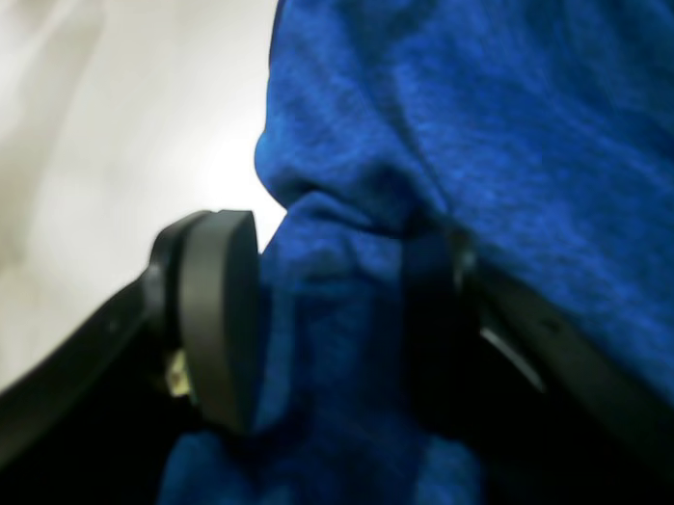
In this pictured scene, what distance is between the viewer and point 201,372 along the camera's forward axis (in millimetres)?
85

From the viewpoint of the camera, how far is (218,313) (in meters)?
0.083

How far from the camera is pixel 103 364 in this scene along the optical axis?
0.231ft

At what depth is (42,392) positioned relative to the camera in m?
0.065

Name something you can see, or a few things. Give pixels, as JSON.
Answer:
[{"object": "white table", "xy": [58, 124]}, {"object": "shirt", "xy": [607, 221]}]

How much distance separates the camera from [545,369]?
68 millimetres
